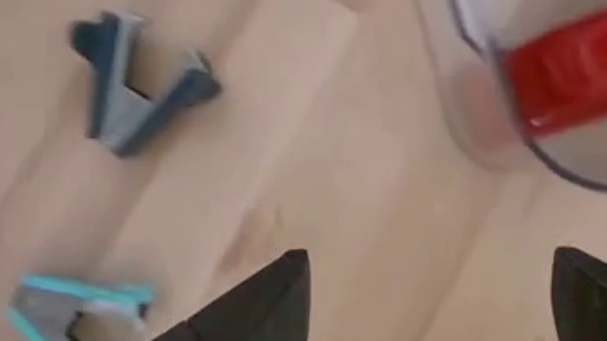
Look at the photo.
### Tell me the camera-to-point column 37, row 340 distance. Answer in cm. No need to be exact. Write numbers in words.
twenty-three centimetres

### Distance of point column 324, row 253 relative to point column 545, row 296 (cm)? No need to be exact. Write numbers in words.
ten centimetres

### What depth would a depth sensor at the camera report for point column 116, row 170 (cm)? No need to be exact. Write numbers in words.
twenty-five centimetres

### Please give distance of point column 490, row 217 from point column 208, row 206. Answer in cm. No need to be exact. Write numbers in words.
twelve centimetres

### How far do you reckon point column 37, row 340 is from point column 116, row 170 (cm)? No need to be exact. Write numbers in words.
seven centimetres

